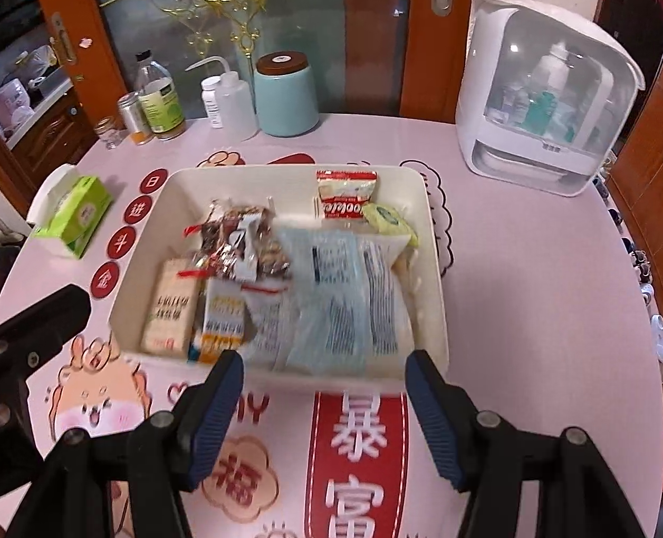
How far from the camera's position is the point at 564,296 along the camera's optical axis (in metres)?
0.359

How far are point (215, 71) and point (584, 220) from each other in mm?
765

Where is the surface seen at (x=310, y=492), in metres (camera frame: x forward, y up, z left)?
(0.256, -0.215, 0.019)

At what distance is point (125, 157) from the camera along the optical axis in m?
0.548

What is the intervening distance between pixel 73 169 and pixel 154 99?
7.86 inches

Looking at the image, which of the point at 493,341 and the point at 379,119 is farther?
the point at 379,119

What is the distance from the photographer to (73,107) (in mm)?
1051

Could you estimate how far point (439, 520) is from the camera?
23.3cm

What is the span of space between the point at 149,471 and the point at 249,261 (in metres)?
0.285

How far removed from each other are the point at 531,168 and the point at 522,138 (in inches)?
2.76

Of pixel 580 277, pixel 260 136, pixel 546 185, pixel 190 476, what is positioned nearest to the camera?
pixel 190 476

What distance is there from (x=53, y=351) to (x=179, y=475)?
61 mm

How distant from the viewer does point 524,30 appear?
27.8cm

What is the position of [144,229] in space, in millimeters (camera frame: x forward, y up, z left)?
(320, 45, 211)

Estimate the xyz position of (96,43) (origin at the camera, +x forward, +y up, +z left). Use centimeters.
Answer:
(41.9, 48.7, 49.9)

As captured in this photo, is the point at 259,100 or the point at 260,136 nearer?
the point at 259,100

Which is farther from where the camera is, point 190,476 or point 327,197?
point 327,197

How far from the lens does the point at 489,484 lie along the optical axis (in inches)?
2.19

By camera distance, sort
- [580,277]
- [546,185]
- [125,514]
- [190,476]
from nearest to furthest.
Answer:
1. [190,476]
2. [125,514]
3. [580,277]
4. [546,185]

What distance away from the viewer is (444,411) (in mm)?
84

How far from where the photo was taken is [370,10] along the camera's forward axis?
432 millimetres

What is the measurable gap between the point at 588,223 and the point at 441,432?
561 millimetres

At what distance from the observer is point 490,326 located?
1.127 feet
